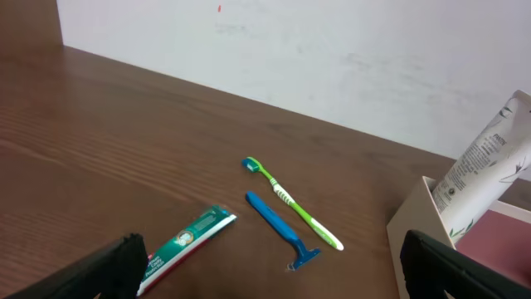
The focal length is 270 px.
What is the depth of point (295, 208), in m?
0.349
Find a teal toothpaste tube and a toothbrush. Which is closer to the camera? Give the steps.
Teal toothpaste tube: pixel (216, 218), depth ≈ 29.6 cm
Toothbrush: pixel (251, 164), depth ≈ 39.7 cm
Compare the depths: 29.6 < 39.7
Closer: teal toothpaste tube
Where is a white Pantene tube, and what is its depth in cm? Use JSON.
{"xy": [494, 160], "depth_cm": 25.3}
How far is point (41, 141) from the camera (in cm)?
34.6
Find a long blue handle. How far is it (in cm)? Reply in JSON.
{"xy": [284, 231], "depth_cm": 30.0}
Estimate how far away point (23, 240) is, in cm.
23.8
